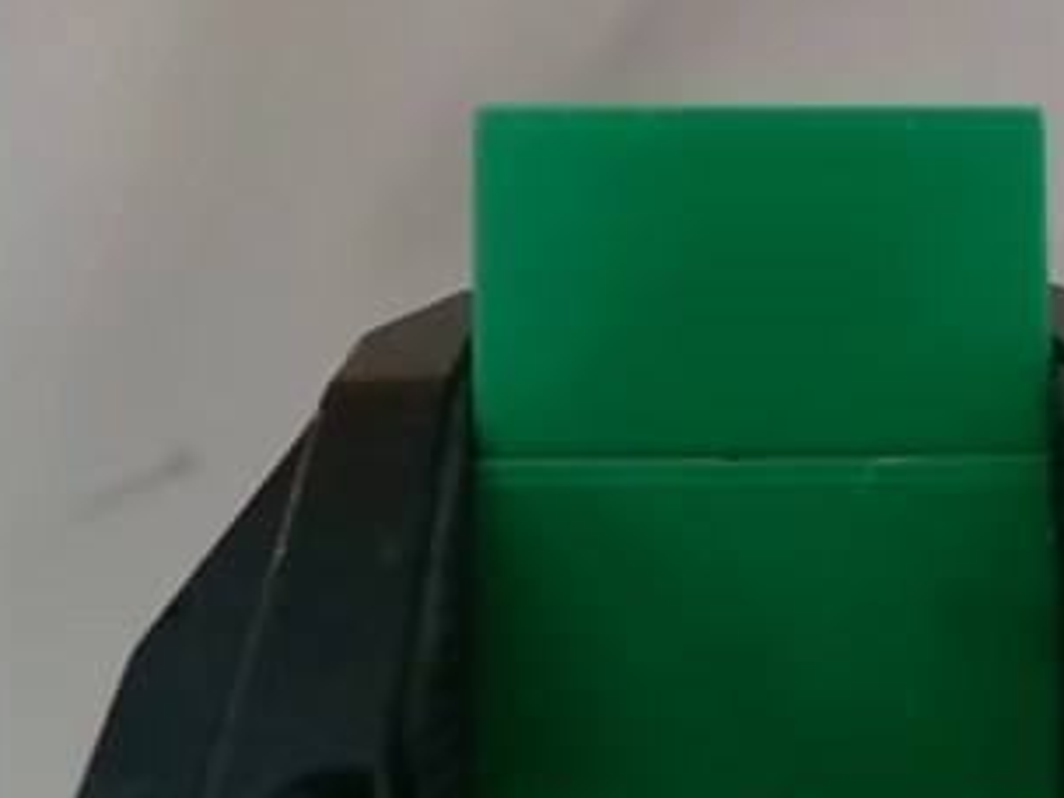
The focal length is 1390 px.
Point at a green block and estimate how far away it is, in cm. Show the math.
Position in the image: (701, 281)
Endpoints: (477, 283), (1044, 283)
Span in the image = 1044 - 477 = 567 px
Real span ≈ 3.2 cm
Depth = focal length · real span / span in the image = 1390 · 3.2 / 567 = 7.8 cm
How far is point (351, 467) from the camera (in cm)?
7.2
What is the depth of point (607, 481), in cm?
7.6
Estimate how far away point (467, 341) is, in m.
0.084
